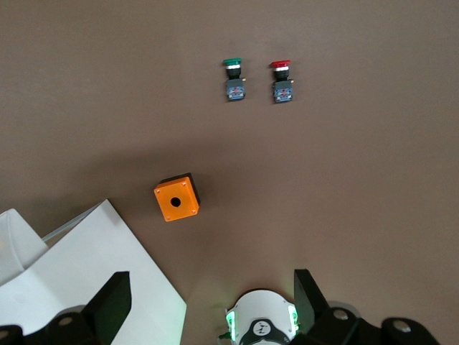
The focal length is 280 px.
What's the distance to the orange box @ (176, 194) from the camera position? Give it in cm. Maybe 58.2 cm.
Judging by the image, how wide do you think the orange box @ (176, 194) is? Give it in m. Around 0.081 m across.
